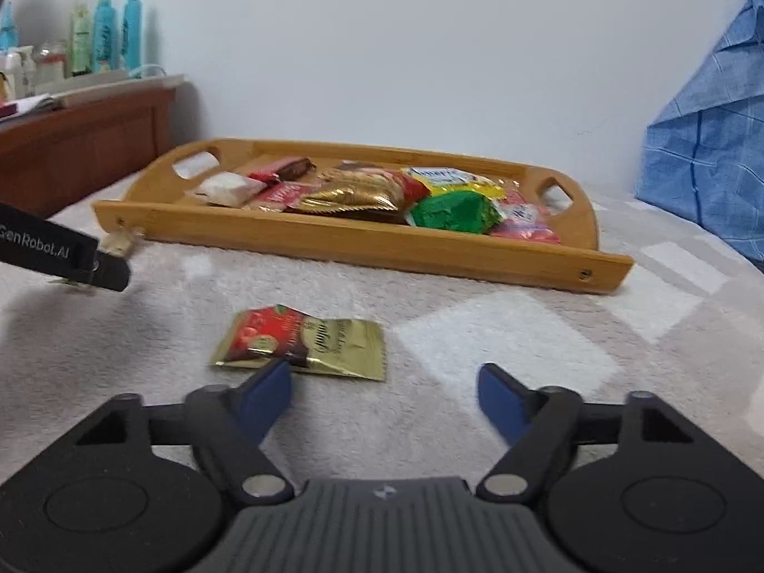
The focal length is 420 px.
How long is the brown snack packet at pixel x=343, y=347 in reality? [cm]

7.2 cm

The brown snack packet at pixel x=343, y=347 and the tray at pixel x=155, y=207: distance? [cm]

17.3 cm

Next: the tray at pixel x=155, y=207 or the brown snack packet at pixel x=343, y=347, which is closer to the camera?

the brown snack packet

